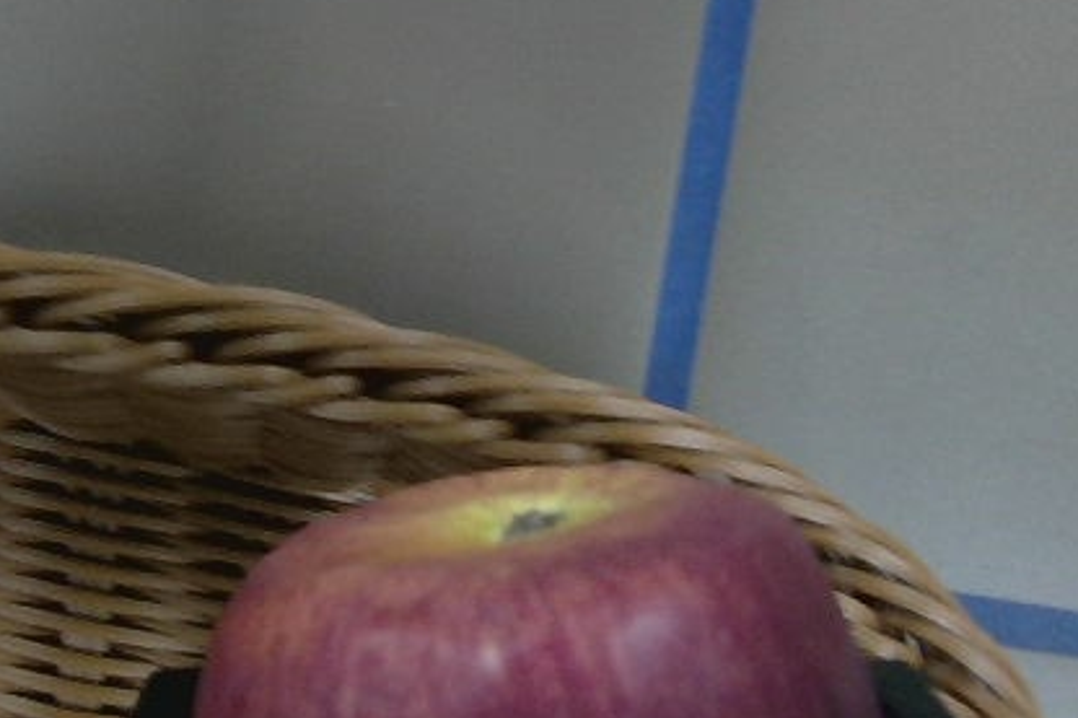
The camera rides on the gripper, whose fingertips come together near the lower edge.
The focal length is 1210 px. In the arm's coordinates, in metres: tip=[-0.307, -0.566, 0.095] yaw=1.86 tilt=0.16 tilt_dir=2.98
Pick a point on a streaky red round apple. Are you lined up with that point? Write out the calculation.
Streaky red round apple: at (540, 685)
Going straight down, the gripper lands at: (524, 706)
Offset right in the image ~ -0.003 m
Offset up in the image ~ 0.012 m
Image right, in the arm's axes = (cos(yaw), sin(yaw)) = (cos(1.86), sin(1.86)) = (-0.285, 0.958)
Image up, in the arm's axes = (-sin(yaw), cos(yaw)) = (-0.958, -0.285)
Move = offset right * image right + offset up * image up = -0.003 * (-0.285, 0.958) + 0.012 * (-0.958, -0.285) = (-0.011, -0.006) m
New position = tip + move = (-0.307, -0.566) + (-0.011, -0.006) = (-0.318, -0.572) m
Distance to move = sqrt((-0.011)**2 + (-0.006)**2) = 0.013 m
Lined up (within 0.02 m)? 0.013 < 0.02, so yes
